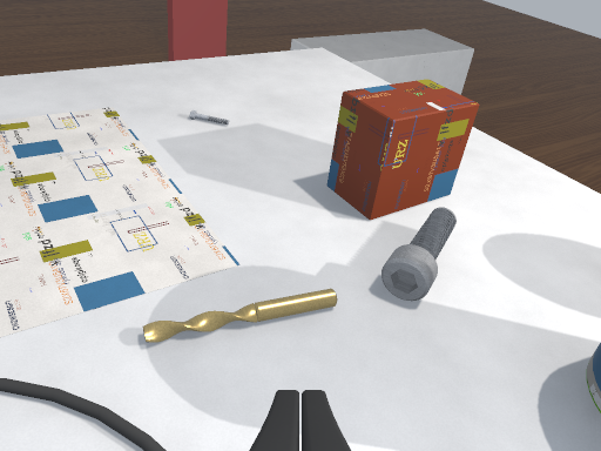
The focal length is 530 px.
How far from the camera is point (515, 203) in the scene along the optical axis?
0.360 meters

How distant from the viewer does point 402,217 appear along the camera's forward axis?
0.329 meters

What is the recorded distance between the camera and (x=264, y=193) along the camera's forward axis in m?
0.333

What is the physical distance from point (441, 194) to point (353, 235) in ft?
0.268

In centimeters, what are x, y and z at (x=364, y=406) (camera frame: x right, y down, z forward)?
(2.5, 7.2, 21.1)

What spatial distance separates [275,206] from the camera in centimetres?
32.3

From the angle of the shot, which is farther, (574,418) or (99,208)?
(99,208)

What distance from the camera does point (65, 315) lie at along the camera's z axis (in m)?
0.231

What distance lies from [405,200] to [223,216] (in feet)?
0.371

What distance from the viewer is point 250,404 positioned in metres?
0.205

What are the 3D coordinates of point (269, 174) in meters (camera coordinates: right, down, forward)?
(-0.021, -0.034, 0.353)

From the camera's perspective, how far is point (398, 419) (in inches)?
8.17

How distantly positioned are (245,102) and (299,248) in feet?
0.659

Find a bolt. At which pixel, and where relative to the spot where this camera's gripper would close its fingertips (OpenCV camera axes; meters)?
(416,260), offset (0.055, -0.037, 0.101)

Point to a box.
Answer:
(398, 146)

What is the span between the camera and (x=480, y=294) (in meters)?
0.277

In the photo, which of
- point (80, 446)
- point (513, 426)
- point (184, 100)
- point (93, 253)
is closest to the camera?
point (80, 446)

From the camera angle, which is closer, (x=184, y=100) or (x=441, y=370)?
(x=441, y=370)

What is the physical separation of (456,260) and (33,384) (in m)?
0.216
